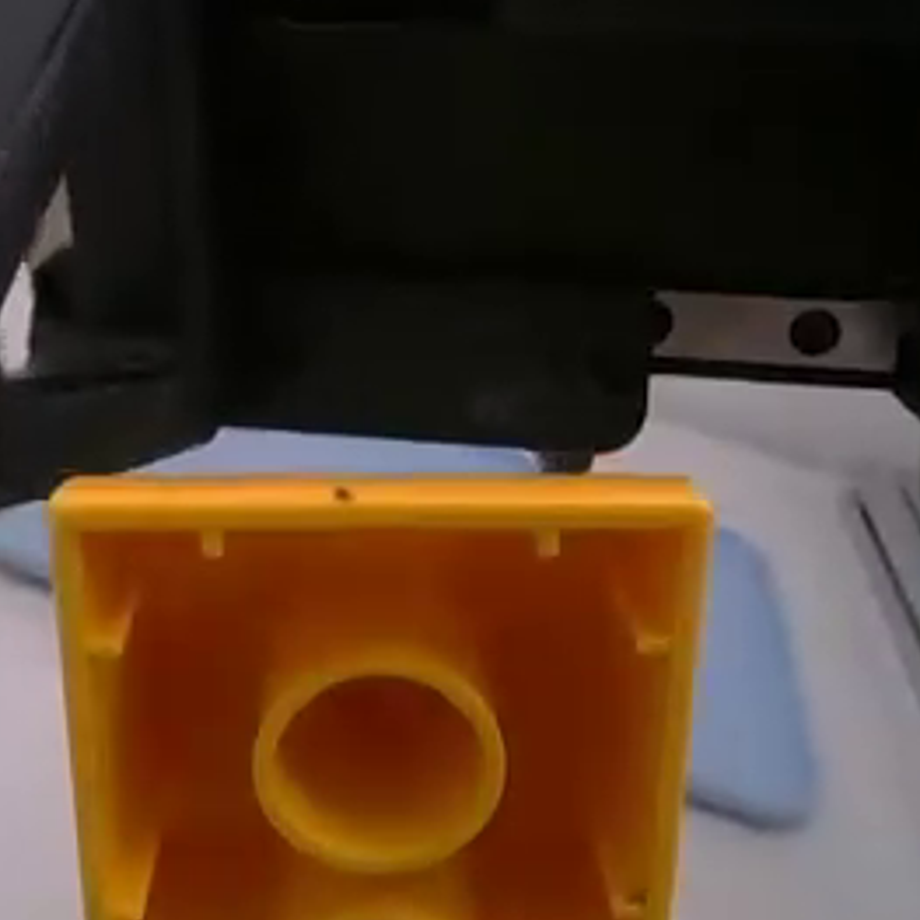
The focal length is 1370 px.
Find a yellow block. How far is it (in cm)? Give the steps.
Pixel: (383, 711)
Edges: (89, 907), (669, 907)
Size in the image = 669 − 89 = 580 px
True size ≈ 3.1 cm
Depth = focal length × true size / size in the image = 1370 × 3.1 / 580 = 7.3 cm
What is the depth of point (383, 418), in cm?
16.4
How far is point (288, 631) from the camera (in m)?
0.071
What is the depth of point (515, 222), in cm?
15.8
